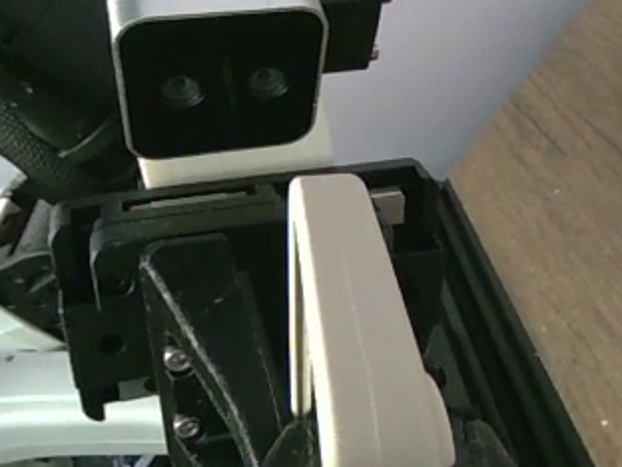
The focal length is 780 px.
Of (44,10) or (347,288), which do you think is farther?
(44,10)

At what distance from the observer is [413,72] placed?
0.676 meters

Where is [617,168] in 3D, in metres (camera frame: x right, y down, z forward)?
(0.193, -0.041, 0.474)

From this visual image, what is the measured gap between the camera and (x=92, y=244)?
0.612 feet

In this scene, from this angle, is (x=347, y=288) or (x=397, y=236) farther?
(x=397, y=236)

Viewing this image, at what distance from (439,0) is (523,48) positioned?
92 mm

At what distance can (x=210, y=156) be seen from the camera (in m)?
0.191

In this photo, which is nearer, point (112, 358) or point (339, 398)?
point (339, 398)

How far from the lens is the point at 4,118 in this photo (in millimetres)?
244

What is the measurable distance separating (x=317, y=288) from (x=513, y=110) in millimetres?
543

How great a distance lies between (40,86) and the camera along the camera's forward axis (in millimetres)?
236

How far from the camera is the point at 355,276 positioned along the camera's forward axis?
100 millimetres

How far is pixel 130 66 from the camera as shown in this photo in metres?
0.154

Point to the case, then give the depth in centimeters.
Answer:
[365, 372], 8.8 centimeters

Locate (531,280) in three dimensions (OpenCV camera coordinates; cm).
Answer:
(14.5, 3.1, 50.3)

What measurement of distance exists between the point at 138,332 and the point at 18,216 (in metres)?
0.155

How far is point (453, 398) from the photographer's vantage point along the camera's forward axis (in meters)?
0.518

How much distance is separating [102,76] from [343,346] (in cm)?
17.3
